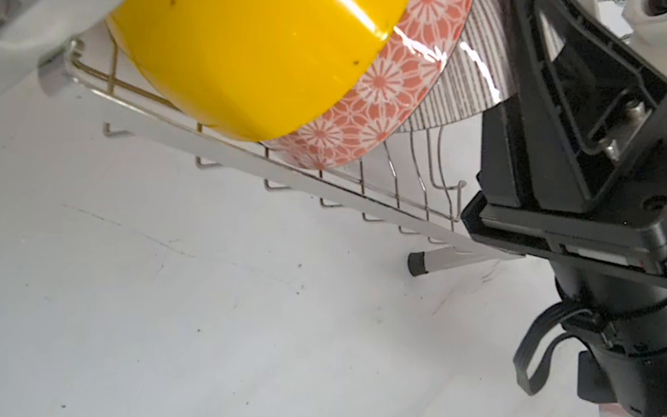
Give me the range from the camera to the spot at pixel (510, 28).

18.6 cm

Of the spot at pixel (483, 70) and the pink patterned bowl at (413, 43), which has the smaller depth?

The pink patterned bowl at (413, 43)

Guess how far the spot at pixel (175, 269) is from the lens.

25.4 cm

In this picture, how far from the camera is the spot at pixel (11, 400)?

19.6 cm

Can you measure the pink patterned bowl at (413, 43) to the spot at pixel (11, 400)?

16.5 cm

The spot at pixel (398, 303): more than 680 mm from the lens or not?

No

